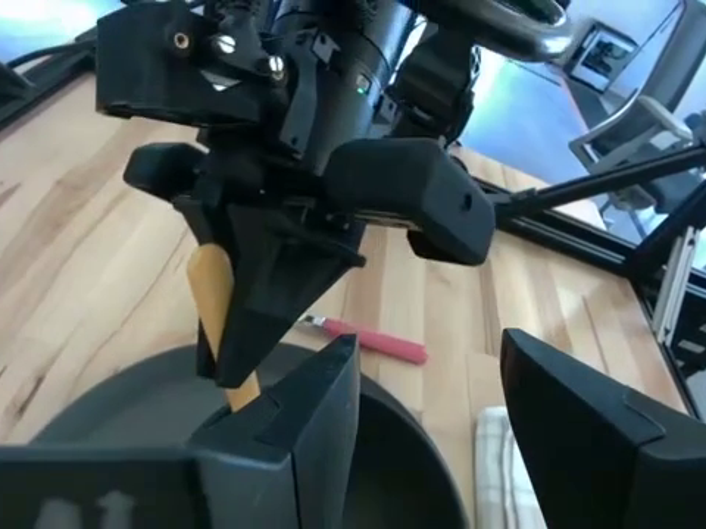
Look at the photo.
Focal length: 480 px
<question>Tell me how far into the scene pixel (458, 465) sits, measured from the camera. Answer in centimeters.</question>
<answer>Approximately 35.3 centimeters.</answer>
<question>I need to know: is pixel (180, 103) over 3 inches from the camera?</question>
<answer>Yes.</answer>
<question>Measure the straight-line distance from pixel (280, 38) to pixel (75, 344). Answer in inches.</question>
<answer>Approximately 9.9 inches.</answer>
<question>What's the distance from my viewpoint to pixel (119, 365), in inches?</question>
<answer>Approximately 12.7 inches.</answer>
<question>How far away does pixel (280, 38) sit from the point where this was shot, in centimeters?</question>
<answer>Approximately 17.6 centimeters.</answer>
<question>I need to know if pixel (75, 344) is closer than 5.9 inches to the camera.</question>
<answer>No.</answer>
